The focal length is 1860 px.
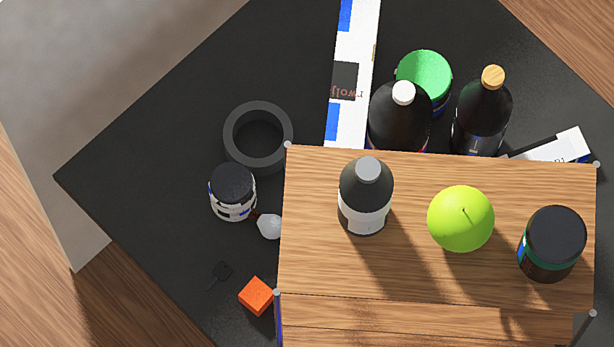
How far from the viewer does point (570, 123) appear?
279.4 cm

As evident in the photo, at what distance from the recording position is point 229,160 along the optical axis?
9.086 ft

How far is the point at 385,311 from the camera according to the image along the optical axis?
2508mm

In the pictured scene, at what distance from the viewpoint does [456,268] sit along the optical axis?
2330 mm

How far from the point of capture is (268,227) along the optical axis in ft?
8.891

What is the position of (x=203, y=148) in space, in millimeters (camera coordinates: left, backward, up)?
(154, -2783, 37)

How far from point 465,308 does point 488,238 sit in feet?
0.762

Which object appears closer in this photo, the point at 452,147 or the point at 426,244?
the point at 426,244

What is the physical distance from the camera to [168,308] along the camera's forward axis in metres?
3.549

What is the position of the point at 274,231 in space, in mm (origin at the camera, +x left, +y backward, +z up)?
(47, -2711, -85)

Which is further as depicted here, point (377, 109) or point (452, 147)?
point (452, 147)

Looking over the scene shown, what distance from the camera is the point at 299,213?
2351 mm

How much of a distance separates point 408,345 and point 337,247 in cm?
39.8

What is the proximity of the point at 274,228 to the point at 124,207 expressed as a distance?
22.9cm

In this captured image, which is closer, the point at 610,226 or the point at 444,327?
the point at 444,327

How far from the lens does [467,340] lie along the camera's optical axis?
2690 mm

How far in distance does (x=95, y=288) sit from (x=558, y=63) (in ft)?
3.759
